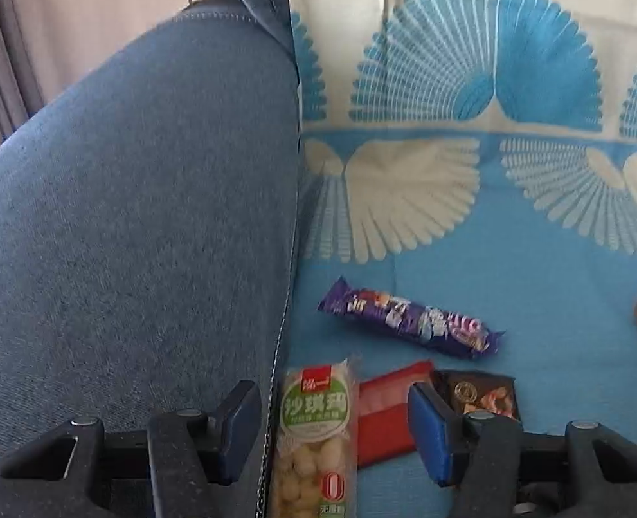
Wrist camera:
Out of the spot at pixel (578, 277) and the spot at pixel (123, 363), the one further from the camera is the spot at pixel (578, 277).
Out of the spot at pixel (625, 379) and the spot at pixel (485, 270), the one further from the camera is the spot at pixel (485, 270).
Out of the spot at pixel (145, 329) and the spot at pixel (160, 441), the one further from the camera is the spot at pixel (145, 329).
Going straight from the spot at pixel (145, 329) to the spot at pixel (485, 270) covers 0.28 m.
Measured in 3D, the distance from the spot at pixel (123, 363) to the spot at pixel (105, 230) is 0.06 m.
